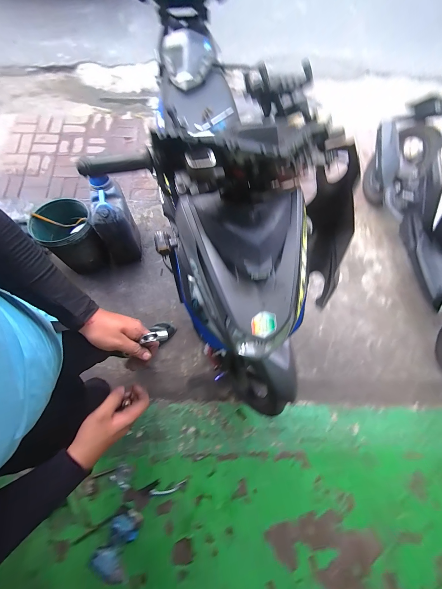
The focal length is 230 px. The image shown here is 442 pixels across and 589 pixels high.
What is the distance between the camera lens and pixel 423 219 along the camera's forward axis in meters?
1.288

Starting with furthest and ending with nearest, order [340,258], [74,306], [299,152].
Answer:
[340,258] > [299,152] > [74,306]

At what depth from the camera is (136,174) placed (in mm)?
1761

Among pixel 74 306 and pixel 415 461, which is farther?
pixel 415 461

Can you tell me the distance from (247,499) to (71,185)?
231.9 cm

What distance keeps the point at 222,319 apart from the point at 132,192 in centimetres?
158.8

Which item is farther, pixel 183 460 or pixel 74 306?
pixel 183 460

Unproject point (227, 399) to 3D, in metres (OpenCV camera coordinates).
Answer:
(0.033, 0.549, 1.215)

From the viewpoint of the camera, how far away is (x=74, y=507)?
3.310 ft

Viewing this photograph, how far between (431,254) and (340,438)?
1156 millimetres

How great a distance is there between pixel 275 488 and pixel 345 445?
1.225 feet

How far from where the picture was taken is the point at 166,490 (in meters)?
1.028

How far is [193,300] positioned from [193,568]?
1.164m

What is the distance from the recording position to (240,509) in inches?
40.10

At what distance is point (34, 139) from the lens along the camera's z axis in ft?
6.544

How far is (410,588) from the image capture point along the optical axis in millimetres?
938

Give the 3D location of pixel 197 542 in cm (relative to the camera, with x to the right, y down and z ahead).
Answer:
(-9.9, 105.5, 99.3)

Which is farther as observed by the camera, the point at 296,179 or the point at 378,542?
the point at 378,542

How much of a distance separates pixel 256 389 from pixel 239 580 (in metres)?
0.784

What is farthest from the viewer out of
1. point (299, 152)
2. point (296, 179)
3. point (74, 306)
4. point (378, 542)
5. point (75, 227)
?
point (75, 227)

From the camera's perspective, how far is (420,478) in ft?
3.409

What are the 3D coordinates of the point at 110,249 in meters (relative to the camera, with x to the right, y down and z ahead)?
(-0.674, -0.273, 1.426)

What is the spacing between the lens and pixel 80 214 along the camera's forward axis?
138.8 centimetres
